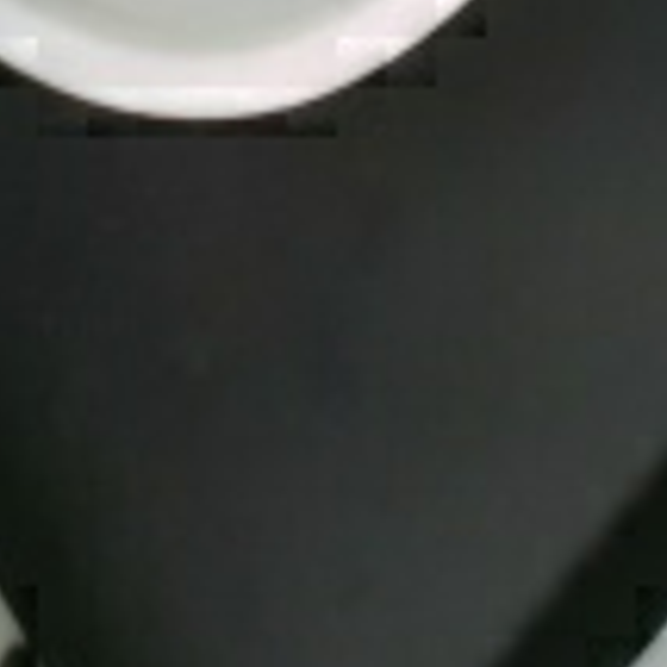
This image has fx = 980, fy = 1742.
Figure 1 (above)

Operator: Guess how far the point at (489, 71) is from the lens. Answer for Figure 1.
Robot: 7.2 inches.
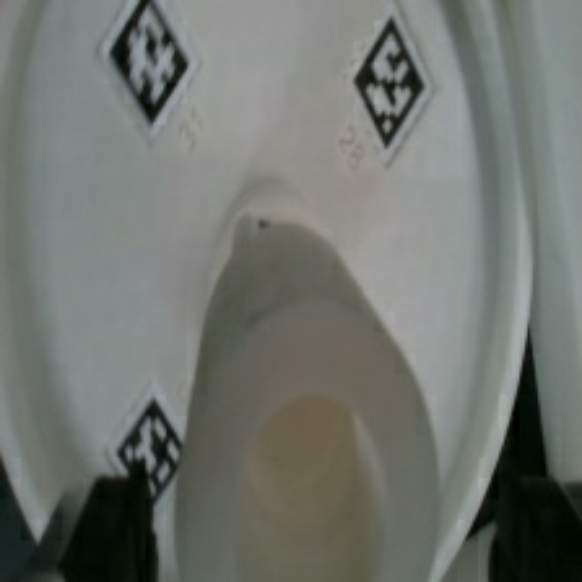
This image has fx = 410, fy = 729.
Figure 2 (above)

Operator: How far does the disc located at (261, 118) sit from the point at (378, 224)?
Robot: 2.0 inches.
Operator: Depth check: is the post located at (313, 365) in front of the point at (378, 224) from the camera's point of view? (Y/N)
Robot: Y.
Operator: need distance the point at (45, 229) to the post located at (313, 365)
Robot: 5.0 inches.
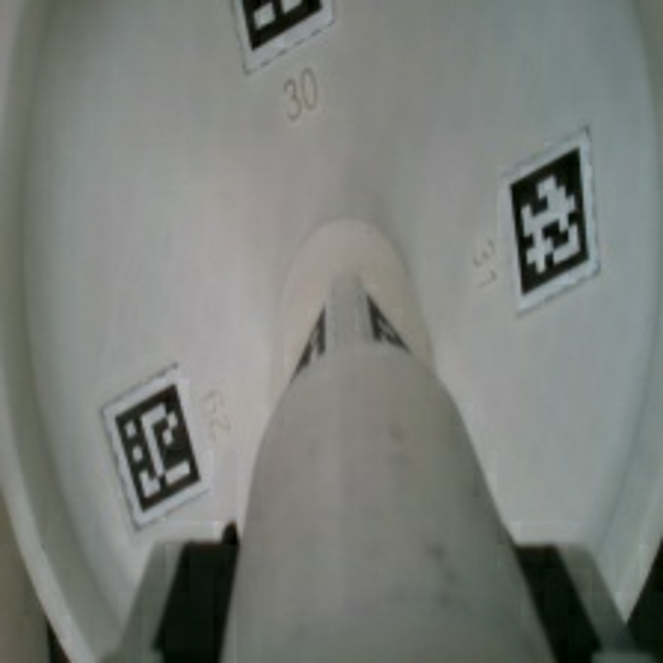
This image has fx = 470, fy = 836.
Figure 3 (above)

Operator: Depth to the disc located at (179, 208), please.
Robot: 5.3 inches.
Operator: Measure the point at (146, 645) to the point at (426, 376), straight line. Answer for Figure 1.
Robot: 2.6 inches.
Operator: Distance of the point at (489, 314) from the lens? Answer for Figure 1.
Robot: 7.6 inches.
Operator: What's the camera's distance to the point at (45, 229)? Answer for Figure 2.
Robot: 5.9 inches.
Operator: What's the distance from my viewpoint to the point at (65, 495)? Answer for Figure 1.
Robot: 8.0 inches.
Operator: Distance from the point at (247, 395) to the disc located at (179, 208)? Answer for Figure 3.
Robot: 1.5 inches.
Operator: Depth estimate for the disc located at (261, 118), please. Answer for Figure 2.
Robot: 6.0 inches.
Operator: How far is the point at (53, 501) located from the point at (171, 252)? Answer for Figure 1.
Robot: 1.5 inches.
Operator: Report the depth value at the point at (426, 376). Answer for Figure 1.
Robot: 7.7 inches.
